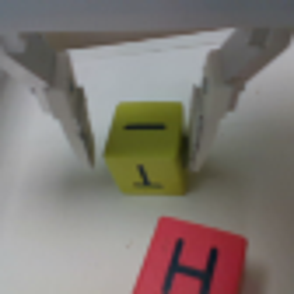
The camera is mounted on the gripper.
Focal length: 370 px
Along the camera's viewing axis, the yellow block at 148,148 is 18.3 cm out.
The yellow block at 148,148 is approximately 3.7 cm in width.
